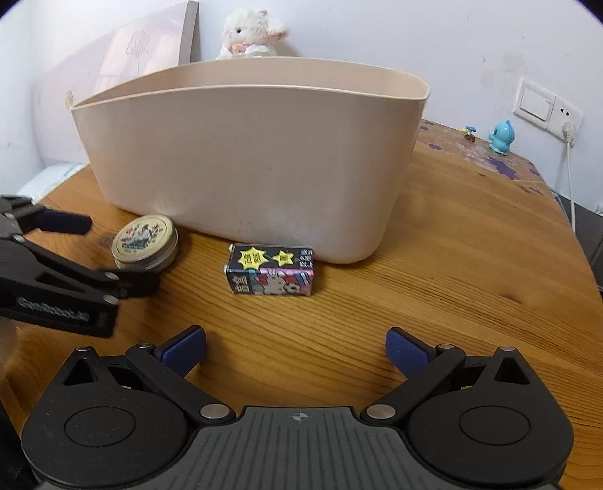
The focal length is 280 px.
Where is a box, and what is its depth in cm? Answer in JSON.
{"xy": [256, 269], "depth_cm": 16.3}
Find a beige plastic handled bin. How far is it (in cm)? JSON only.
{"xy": [256, 150], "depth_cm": 13.3}
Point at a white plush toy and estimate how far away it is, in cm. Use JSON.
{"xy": [250, 34], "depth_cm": 42.9}
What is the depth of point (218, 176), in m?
0.154
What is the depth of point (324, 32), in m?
0.457
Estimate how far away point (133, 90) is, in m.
0.235
